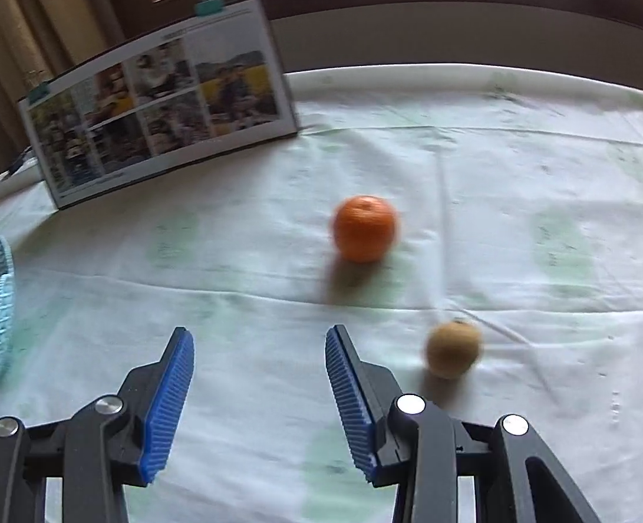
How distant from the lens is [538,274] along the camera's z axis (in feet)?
0.61

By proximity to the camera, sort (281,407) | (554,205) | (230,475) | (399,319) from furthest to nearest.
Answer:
1. (554,205)
2. (399,319)
3. (281,407)
4. (230,475)

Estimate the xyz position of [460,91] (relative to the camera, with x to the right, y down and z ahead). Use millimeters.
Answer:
(157, -177, 341)

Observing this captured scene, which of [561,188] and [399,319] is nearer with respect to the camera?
[399,319]

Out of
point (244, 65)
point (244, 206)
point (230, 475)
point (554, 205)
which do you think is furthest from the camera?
point (244, 65)

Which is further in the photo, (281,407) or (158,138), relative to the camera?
(158,138)

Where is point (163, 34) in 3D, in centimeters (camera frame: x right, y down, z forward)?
(-14.2, -21.6, 27.0)

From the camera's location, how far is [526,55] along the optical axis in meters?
0.52

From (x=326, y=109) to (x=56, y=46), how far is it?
0.68 meters

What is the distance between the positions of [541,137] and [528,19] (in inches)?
16.60

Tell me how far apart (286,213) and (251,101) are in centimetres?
13.5

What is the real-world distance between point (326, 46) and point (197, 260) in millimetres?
550

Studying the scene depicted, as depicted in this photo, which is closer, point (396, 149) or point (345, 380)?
point (345, 380)

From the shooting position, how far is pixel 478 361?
161 mm

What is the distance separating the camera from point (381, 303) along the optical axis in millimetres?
196

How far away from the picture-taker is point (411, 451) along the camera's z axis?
0.07 metres

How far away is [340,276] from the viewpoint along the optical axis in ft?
0.70

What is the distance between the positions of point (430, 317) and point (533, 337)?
0.06 meters

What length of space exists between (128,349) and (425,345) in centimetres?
17.0

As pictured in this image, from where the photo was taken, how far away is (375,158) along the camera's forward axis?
0.932ft

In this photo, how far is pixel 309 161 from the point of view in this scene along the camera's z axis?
0.983ft

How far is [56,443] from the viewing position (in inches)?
2.26

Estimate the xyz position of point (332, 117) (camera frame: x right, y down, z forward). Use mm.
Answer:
(14, -144, 345)
